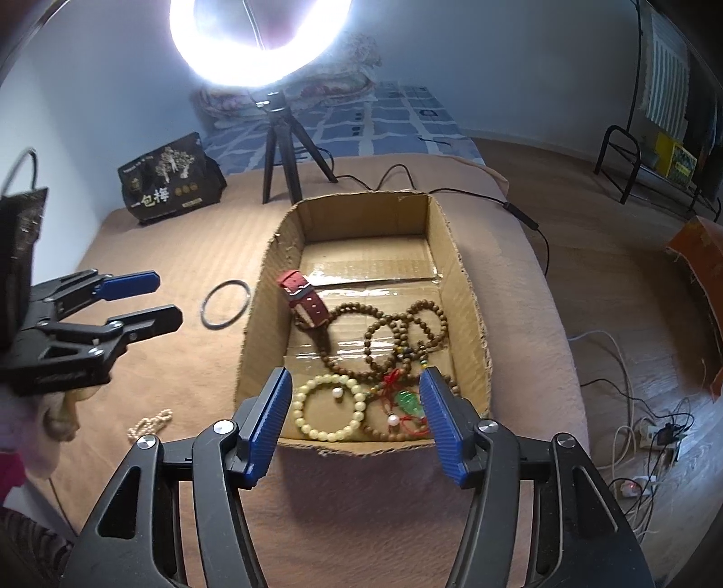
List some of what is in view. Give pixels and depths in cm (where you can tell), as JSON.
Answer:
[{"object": "cardboard box", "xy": [470, 316], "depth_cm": 20.7}, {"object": "cream bead bracelet", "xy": [329, 409]}]

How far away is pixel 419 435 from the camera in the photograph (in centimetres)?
19.3

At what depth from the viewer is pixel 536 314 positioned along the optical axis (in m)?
0.265

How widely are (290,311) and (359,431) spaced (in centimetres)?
14.1

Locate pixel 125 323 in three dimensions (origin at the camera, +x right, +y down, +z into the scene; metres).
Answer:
(-0.138, 0.014, 0.124)

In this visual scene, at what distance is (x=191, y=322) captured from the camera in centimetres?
30.1

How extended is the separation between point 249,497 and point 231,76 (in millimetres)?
479

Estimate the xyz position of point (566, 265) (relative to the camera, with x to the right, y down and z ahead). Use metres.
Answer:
(0.680, -0.113, 0.704)

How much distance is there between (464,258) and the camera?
32.1cm

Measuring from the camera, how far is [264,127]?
812 millimetres

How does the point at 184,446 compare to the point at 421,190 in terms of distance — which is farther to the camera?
the point at 421,190

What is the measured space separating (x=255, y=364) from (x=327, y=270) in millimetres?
145

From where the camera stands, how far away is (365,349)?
25.2cm

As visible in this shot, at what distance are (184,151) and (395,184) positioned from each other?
401 millimetres

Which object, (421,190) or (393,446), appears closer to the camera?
(393,446)

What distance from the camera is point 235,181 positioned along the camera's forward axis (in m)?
0.520

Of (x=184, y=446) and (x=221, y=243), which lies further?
(x=221, y=243)

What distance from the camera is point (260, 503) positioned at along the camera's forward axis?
0.581ft
